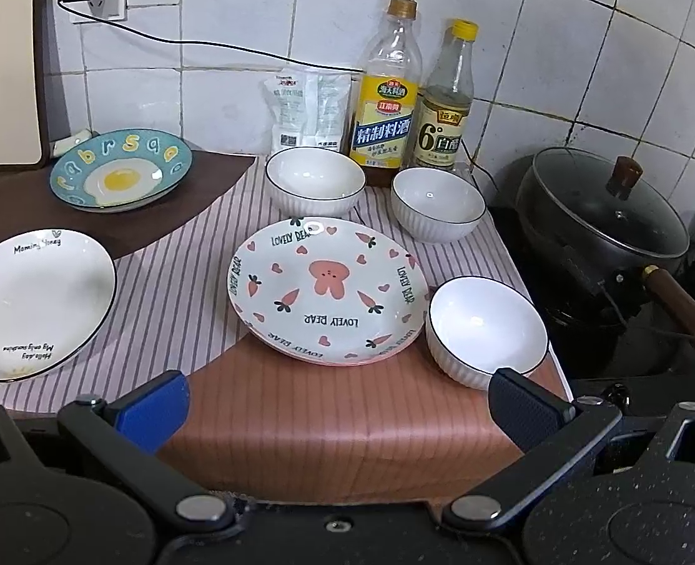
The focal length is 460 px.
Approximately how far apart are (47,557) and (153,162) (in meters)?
0.643

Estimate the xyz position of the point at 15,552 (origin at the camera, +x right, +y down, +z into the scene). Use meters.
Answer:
(-0.041, 0.034, 0.040)

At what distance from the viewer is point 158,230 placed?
512 millimetres

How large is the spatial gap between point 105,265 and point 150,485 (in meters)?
0.424

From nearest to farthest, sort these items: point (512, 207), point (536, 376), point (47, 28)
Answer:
point (536, 376)
point (47, 28)
point (512, 207)

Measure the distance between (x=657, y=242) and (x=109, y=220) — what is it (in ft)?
2.229

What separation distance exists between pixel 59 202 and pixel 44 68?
223 millimetres

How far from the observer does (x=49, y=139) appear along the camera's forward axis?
1.836 ft

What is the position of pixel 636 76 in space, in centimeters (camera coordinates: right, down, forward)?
(47.7, -33.3, 59.8)

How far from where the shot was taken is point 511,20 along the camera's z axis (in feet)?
1.790

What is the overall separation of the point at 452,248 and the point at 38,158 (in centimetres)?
60.6

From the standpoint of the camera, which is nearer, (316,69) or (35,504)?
(35,504)

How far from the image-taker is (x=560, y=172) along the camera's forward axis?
0.567 metres

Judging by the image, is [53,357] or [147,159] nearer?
[53,357]

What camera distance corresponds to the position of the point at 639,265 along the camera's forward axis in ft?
1.539

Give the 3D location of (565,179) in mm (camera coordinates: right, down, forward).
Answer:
(286, -133, 549)

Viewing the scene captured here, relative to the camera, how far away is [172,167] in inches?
23.17

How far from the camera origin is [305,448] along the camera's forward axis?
370mm

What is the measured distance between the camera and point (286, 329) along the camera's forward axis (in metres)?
0.433

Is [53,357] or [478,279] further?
[478,279]

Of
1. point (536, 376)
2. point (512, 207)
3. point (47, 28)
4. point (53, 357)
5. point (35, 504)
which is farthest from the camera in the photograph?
point (512, 207)

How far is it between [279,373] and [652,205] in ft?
1.735

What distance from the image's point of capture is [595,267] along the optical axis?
49.8 centimetres
